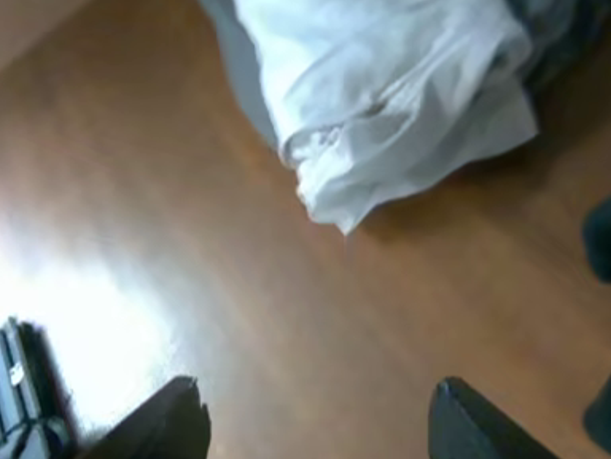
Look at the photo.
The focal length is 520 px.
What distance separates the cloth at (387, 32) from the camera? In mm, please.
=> 323 millimeters
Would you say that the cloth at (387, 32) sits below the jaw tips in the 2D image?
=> No
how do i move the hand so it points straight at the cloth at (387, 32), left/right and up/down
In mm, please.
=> Right: 44 millimeters / up: 41 millimeters
